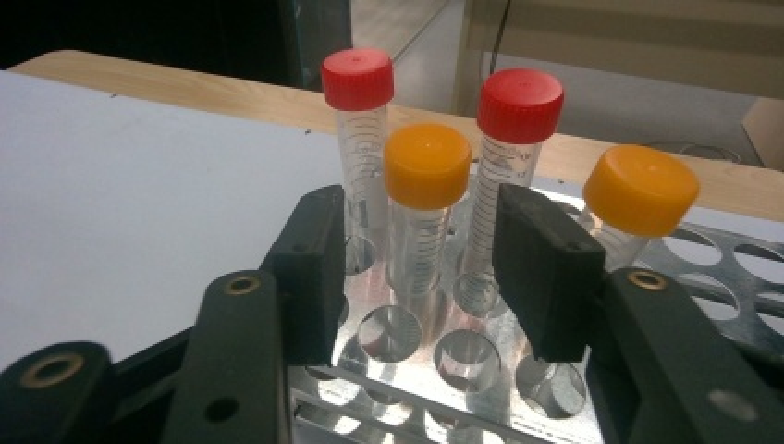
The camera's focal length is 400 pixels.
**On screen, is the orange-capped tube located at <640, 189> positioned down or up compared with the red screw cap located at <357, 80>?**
down

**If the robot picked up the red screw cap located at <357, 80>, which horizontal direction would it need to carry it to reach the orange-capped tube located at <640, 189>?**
right

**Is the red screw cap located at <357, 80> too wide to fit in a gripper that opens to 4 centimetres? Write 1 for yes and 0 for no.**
0

